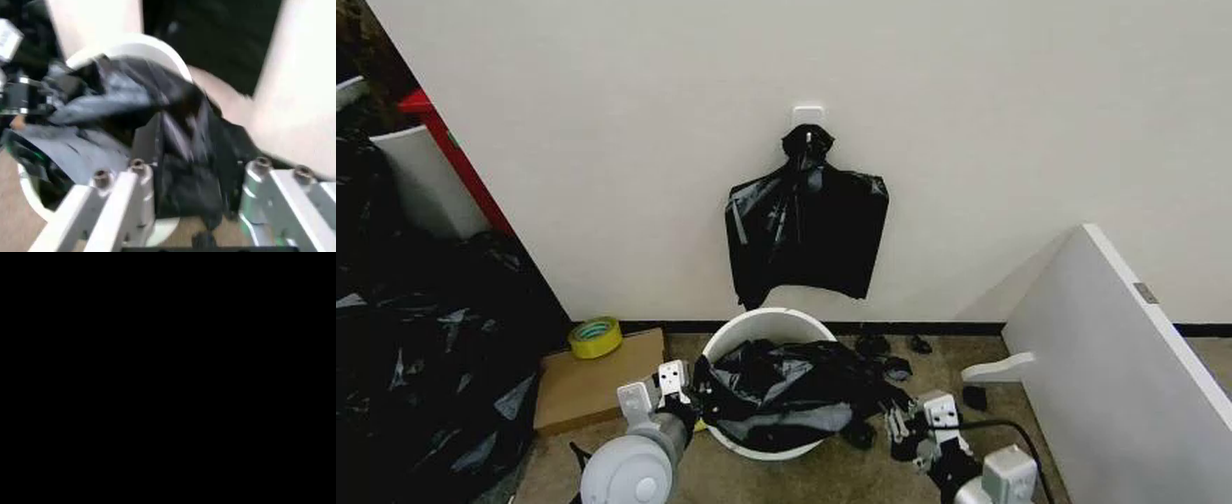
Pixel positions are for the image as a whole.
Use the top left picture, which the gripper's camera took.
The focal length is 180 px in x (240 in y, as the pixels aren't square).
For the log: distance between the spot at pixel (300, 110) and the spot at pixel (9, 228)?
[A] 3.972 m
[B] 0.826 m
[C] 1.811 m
B
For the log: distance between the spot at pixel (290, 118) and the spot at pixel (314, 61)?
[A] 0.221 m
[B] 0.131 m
B
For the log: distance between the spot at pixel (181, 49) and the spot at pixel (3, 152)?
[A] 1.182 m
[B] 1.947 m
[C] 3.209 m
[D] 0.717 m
D
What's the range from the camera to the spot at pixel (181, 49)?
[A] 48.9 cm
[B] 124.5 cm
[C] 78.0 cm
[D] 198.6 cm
A
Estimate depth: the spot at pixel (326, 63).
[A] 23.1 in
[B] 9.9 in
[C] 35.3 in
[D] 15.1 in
D
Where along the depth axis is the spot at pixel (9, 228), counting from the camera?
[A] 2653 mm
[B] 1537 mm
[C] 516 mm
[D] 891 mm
C
